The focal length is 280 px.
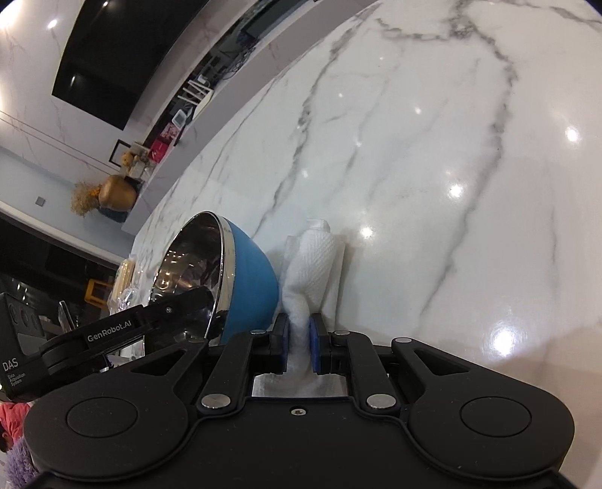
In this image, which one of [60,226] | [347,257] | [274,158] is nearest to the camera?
[347,257]

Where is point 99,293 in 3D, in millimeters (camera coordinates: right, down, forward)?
(-2159, 433, 2461)

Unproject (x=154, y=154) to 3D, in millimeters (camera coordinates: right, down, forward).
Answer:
(-1049, -718, 1752)

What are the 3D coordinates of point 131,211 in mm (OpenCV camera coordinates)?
(-1426, -361, 2080)

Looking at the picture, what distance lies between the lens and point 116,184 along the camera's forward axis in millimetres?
1939

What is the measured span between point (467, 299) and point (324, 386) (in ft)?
0.26

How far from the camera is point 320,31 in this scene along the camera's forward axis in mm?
965

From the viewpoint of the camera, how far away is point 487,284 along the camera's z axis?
108 millimetres

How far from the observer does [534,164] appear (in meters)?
0.10

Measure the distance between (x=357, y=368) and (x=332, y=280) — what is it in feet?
0.27

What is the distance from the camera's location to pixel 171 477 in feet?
0.11

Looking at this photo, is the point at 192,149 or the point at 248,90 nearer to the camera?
the point at 248,90

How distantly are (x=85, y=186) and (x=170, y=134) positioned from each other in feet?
3.68

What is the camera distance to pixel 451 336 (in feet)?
0.37

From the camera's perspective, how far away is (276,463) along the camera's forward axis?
0.04 m

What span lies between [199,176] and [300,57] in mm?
270

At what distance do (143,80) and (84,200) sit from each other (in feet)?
4.39

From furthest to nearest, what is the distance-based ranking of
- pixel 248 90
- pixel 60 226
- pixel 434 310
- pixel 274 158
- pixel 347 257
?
pixel 60 226 → pixel 248 90 → pixel 274 158 → pixel 347 257 → pixel 434 310

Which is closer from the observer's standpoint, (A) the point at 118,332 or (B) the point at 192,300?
(A) the point at 118,332

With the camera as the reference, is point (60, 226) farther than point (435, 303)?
Yes

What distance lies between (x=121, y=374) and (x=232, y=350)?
0.04 meters

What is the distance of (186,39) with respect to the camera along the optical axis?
1126 mm

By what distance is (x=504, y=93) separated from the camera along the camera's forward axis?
12.3 cm
